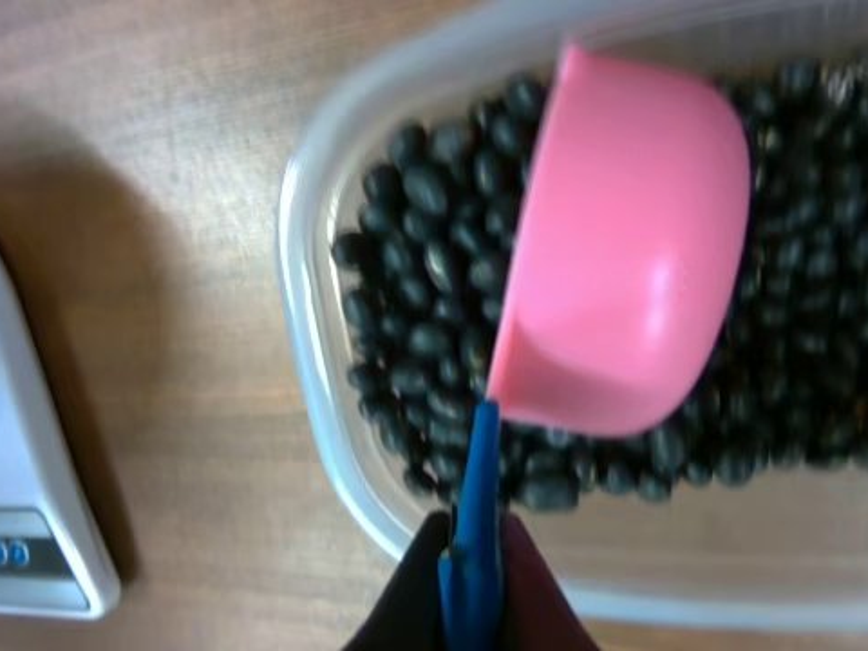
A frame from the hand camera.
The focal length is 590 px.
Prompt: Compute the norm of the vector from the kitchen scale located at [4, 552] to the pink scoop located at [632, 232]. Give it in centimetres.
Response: 30.9 centimetres

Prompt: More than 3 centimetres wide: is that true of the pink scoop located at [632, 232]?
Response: yes

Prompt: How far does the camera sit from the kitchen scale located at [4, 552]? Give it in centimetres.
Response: 26.1 centimetres

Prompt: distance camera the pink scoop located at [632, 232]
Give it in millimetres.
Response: 108 millimetres

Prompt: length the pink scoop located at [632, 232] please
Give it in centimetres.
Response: 7.4 centimetres

